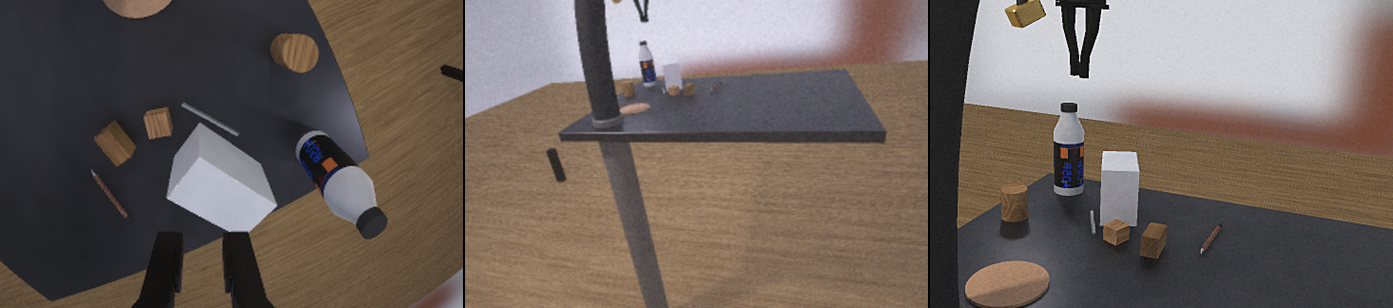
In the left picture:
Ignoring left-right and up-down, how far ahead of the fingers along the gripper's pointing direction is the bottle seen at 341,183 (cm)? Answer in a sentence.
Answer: In the pointing direction, the distance still to close between the jaws and the bottle seen at 341,183 is 12.7 centimeters.
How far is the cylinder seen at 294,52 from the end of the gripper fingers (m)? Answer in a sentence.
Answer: The separation between the fingertips and the cylinder seen at 294,52 measures 0.224 meters.
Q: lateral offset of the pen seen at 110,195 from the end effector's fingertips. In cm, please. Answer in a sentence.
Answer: The left/right displacement of the pen seen at 110,195 relative to the tool tip is 14.5 centimeters to the left.
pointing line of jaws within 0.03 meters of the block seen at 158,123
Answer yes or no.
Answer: no
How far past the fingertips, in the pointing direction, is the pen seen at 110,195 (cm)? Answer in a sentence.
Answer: Measured along the approach axis, the fingertips are short of the pen seen at 110,195 by 23.7 centimeters.
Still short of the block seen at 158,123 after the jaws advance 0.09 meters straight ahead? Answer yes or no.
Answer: yes
